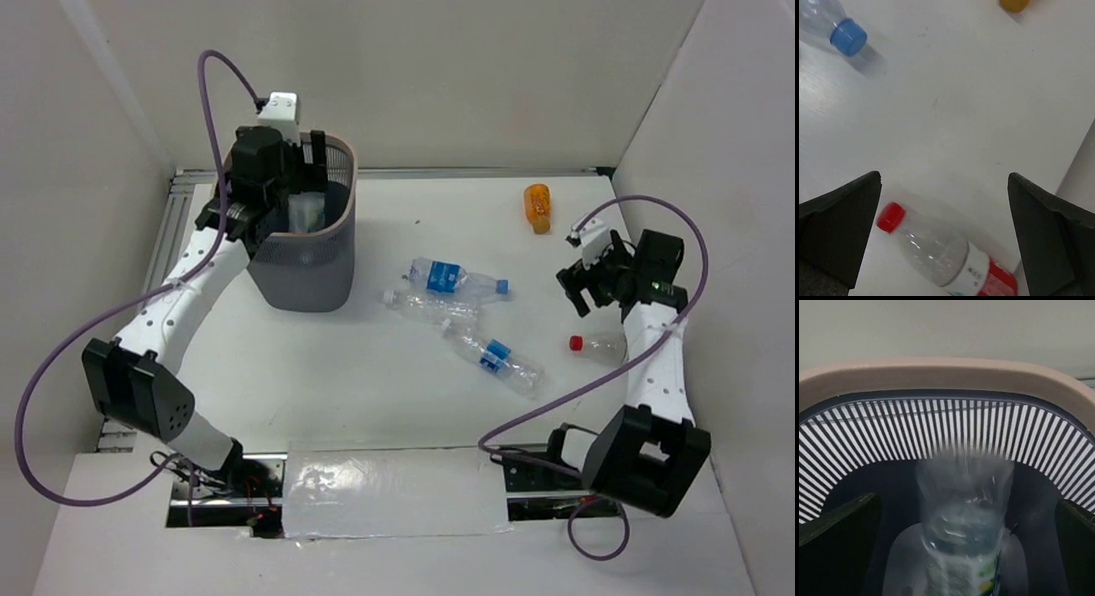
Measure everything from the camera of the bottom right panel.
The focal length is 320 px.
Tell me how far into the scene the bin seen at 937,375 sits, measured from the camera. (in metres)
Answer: 0.220
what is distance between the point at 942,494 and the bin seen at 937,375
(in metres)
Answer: 0.125
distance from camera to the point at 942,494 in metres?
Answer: 0.304
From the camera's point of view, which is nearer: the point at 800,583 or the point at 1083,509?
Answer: point at 800,583
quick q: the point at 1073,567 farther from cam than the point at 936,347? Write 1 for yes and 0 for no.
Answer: 0
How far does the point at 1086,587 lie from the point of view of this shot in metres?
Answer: 0.100
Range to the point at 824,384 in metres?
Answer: 0.222
